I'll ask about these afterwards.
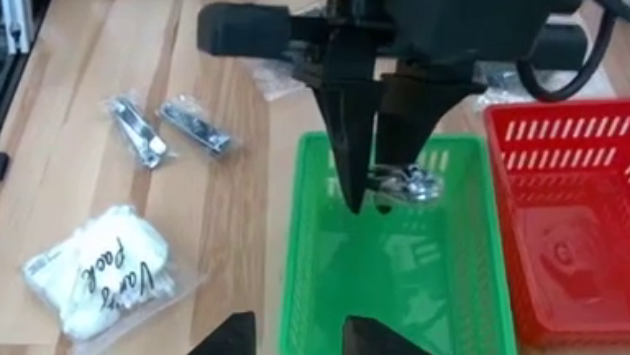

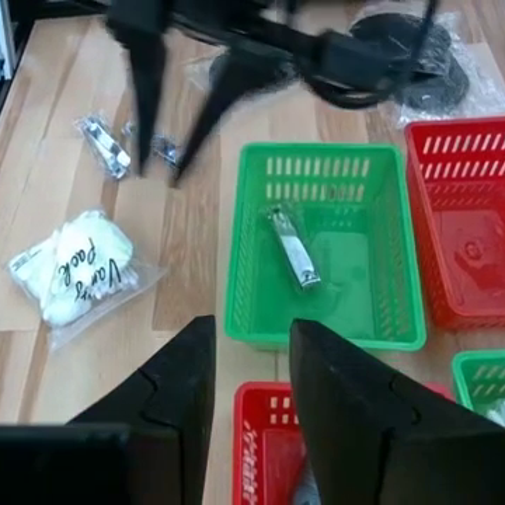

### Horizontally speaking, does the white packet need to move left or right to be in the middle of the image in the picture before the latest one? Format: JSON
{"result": "right"}

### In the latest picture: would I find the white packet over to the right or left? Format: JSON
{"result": "left"}

